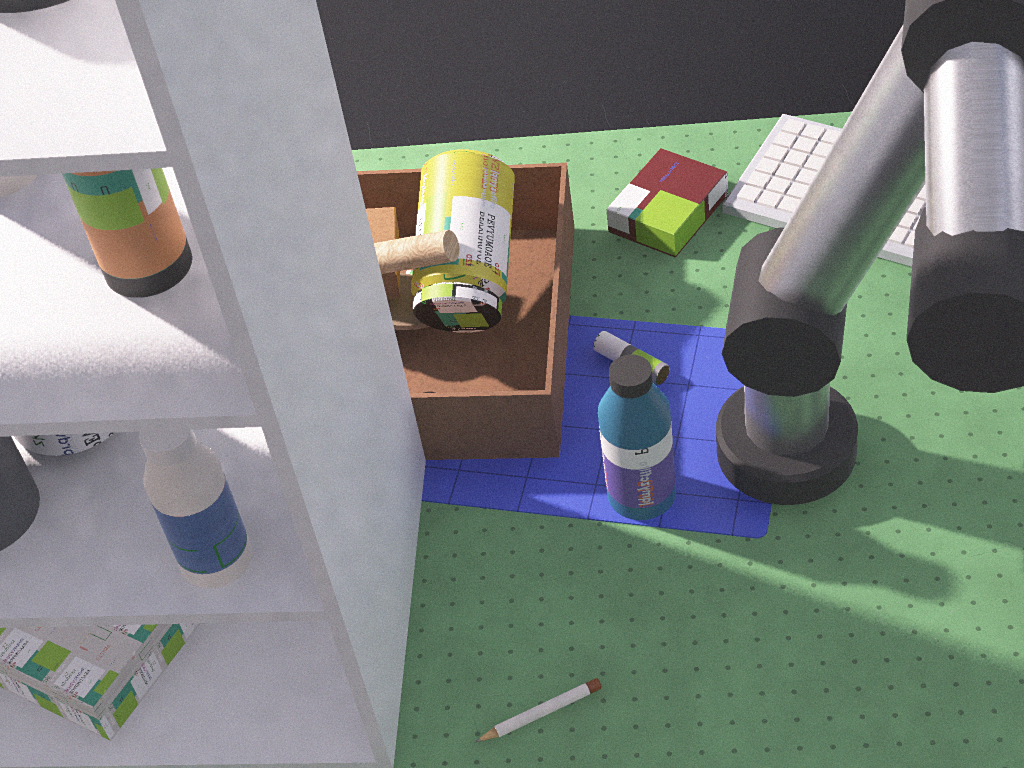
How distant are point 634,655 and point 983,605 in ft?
0.81

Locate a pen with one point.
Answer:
[542,710]

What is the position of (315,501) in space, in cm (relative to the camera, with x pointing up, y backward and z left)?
(-6.7, -99.4, 11.2)

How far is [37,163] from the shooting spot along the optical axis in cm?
78.8

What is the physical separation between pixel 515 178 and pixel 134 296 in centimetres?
56.0

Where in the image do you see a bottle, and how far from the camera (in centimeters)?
[195, 508], 101.4 centimeters

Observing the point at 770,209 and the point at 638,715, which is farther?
the point at 770,209

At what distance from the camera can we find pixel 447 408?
52.03 inches

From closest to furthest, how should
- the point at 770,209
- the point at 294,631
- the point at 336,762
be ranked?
the point at 336,762 < the point at 294,631 < the point at 770,209

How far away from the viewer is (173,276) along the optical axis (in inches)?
38.69

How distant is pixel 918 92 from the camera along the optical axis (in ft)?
3.34

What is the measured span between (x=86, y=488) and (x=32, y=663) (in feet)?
0.53

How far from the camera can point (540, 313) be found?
145.8 centimetres

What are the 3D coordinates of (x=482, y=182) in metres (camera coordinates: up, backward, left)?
(0.160, -1.383, 0.023)

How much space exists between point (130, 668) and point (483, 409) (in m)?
0.32

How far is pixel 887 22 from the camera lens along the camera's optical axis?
290.2 centimetres

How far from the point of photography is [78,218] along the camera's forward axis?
3.396 ft

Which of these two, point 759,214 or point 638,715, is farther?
point 759,214

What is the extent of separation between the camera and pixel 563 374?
1400 millimetres
